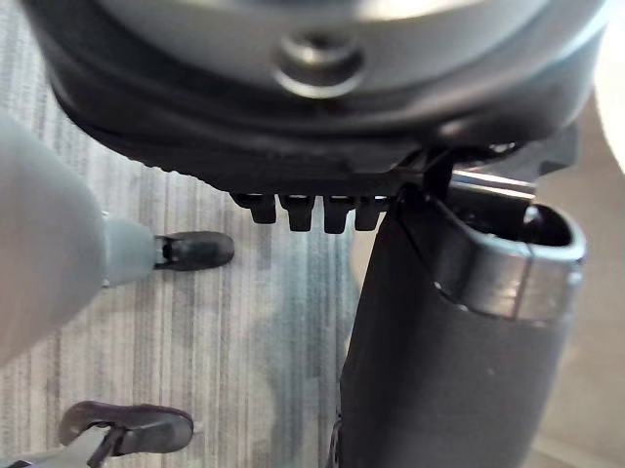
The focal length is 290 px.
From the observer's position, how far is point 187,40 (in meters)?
0.043

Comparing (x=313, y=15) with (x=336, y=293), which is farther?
(x=336, y=293)

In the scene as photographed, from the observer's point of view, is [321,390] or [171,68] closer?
[171,68]

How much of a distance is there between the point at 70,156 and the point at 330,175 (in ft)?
1.921

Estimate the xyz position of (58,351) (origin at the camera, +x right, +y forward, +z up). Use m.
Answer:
(-0.440, 0.476, -0.169)

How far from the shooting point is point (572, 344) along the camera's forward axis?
15.4cm

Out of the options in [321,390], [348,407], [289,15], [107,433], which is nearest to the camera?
[289,15]

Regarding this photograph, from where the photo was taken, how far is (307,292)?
600 mm

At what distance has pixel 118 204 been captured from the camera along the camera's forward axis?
0.490 metres

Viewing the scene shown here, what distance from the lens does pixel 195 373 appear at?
53.9 centimetres

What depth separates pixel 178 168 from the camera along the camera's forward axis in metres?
0.067

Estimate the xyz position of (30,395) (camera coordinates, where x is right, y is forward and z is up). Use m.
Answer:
(-0.483, 0.467, -0.240)

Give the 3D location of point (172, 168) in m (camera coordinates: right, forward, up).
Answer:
(-0.035, 0.067, 0.019)

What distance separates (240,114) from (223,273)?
53.0cm

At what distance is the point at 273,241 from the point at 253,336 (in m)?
0.191

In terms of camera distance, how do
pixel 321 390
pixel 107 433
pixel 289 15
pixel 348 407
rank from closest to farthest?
pixel 289 15
pixel 348 407
pixel 107 433
pixel 321 390

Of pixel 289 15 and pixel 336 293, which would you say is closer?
pixel 289 15

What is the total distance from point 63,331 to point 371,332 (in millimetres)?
616

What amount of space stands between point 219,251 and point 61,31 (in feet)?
1.607

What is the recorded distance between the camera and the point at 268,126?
52 millimetres

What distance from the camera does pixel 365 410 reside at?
0.205ft

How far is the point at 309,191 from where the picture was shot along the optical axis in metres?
0.087

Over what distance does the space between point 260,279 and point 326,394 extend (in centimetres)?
29.0
